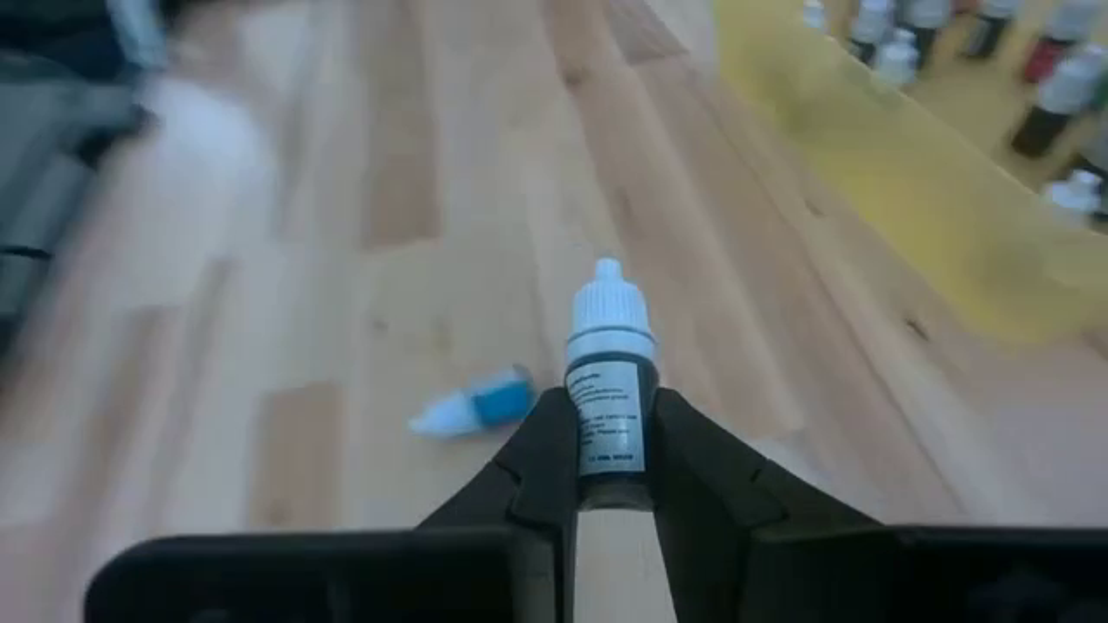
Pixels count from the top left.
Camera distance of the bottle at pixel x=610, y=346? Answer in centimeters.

Around 10.6 cm.

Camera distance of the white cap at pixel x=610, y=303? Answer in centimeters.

Around 11.3 cm.

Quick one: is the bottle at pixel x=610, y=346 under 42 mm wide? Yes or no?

yes

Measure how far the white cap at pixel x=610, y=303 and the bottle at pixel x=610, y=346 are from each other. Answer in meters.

I'd say 0.010 m.

